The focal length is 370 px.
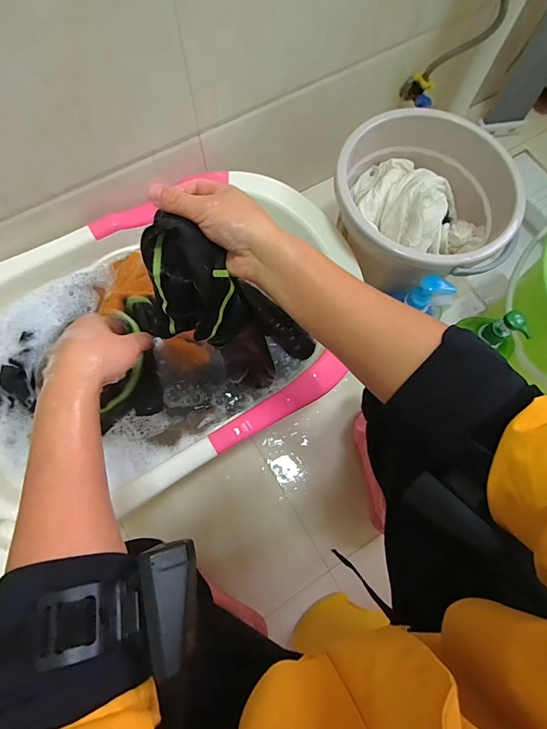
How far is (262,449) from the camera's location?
0.765 metres

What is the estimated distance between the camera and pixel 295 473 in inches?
29.97

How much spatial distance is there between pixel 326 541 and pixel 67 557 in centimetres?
59.1

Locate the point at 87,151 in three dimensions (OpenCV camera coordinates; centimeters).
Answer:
(-27.8, -31.7, 54.8)

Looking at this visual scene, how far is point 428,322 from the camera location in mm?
277

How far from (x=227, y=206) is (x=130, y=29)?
364mm

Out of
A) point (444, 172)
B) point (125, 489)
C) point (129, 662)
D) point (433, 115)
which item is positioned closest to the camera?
point (129, 662)

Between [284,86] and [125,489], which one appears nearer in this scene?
[125,489]

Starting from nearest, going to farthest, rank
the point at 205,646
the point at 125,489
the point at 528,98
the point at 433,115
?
the point at 205,646 < the point at 125,489 < the point at 433,115 < the point at 528,98

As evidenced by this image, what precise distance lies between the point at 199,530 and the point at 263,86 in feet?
2.734

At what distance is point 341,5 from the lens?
1.914 ft

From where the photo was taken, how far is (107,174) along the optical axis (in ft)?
1.964

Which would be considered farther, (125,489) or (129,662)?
(125,489)

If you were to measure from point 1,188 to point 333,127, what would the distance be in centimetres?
63.6

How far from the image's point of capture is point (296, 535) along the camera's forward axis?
72.9 centimetres

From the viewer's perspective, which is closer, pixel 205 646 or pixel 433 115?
pixel 205 646

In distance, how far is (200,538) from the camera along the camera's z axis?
0.754 m

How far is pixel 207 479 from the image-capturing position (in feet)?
2.529

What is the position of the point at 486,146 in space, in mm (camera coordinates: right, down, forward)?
(360, -367, 617)

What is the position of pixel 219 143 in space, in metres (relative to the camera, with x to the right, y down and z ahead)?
(-0.098, -0.403, 0.670)

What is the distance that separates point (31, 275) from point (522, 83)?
3.752 ft

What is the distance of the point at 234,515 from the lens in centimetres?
75.7

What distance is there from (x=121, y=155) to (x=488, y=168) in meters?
0.617
